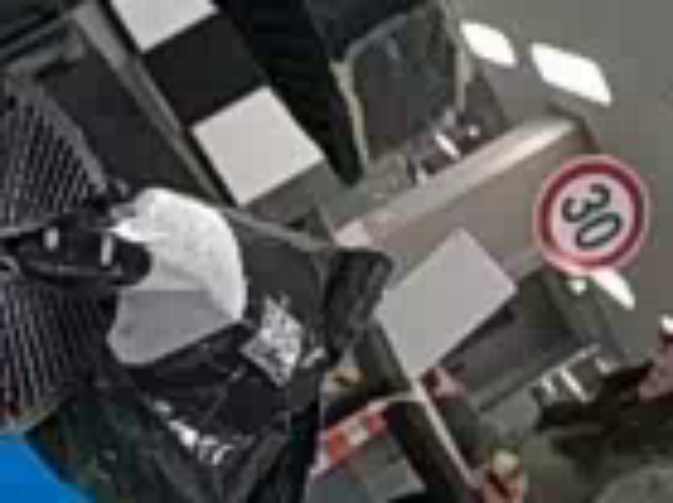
how far the spot at pixel (176,26) from the spot at pixel (631,224)
(in meters) Tell me briefly.
Somewhere around 4.00 metres.
What's the depth of the spot at pixel (176,26) in this frame? (in meters) Tell me briefly.
I'd estimate 6.93 metres.
Please estimate how far the spot at pixel (12,490) lies from the spot at pixel (423,302). (in meters) Tell me briefly.
They're about 1.41 metres apart.
How far away does the spot at pixel (12,490) sit from the point where this was shot? (in meters) Tell me briefly.
Its depth is about 0.61 metres.
What distance is the spot at pixel (428,365) from the camera at? (in meters) Tell me briefly.
The camera is 1.87 metres from the spot at pixel (428,365).
So how far away from us is the spot at pixel (631,224) in this picture? (in meters) Tell me briefly.
Somewhere near 3.82 metres.
Can you tell how far the spot at pixel (423,302) is from the camera? (in meters) Tell me briefly.
Maybe 1.97 metres.
Camera-to-spot at pixel (554,466) range? (in meters) Tell me briefly.
The spot at pixel (554,466) sits about 1.94 metres away.
